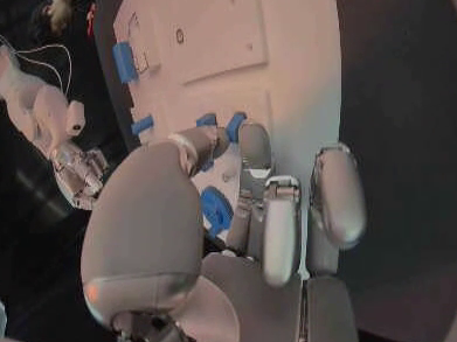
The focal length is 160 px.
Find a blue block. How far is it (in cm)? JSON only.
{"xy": [122, 51], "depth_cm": 22.3}
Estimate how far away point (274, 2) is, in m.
0.082
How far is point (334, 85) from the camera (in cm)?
7.9
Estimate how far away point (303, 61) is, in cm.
8.7
